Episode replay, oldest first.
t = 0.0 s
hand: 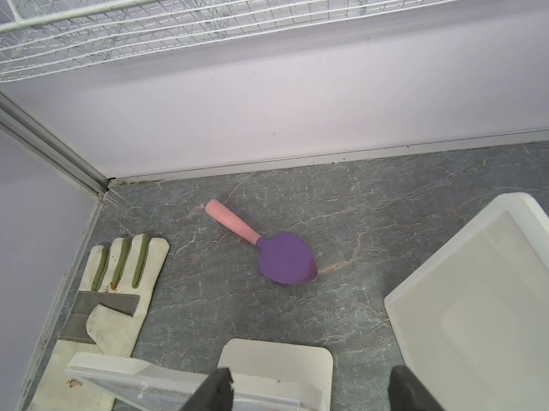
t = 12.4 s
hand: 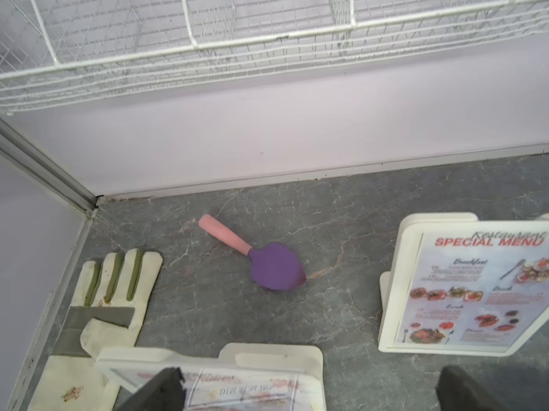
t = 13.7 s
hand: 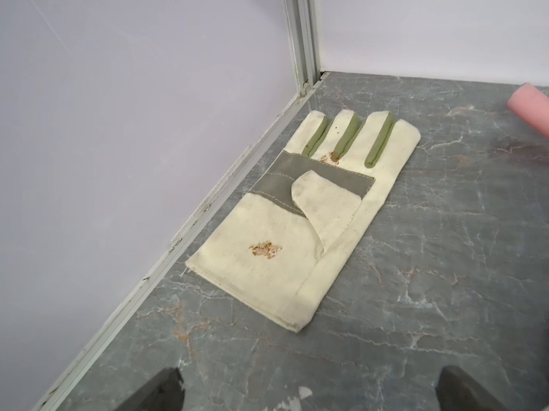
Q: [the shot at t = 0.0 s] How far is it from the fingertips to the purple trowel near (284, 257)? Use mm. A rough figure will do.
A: ~309 mm
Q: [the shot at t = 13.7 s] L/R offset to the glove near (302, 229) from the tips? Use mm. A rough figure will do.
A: 1 mm to the left
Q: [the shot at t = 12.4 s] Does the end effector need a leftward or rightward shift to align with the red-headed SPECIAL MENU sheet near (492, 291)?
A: Right
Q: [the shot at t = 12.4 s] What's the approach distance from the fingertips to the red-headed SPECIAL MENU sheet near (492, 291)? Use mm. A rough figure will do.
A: ~141 mm
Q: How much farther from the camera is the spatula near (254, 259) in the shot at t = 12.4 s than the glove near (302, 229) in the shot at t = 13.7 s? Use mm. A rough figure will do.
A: 196 mm
